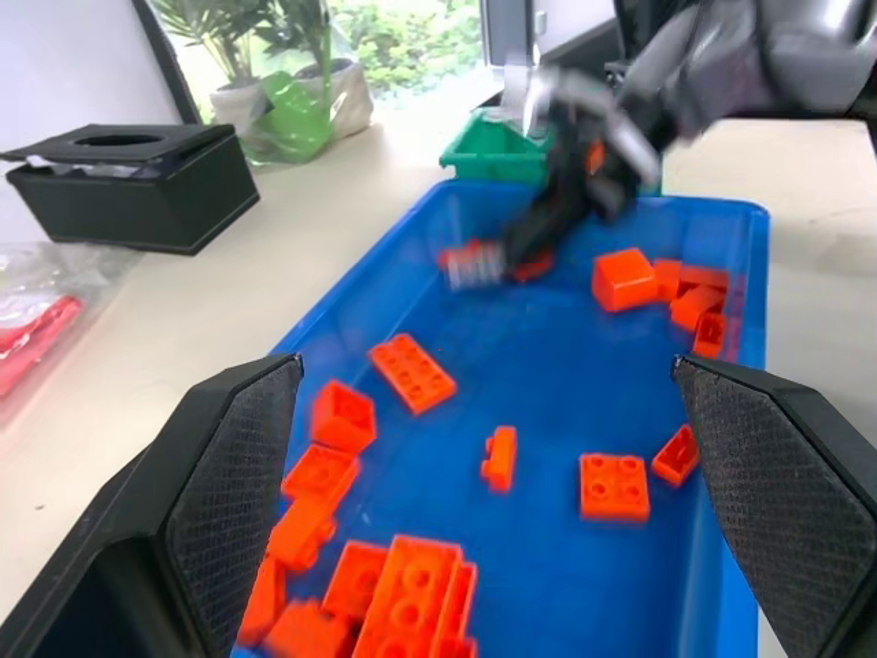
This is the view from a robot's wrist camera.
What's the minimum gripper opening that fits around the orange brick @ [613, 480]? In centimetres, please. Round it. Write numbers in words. three centimetres
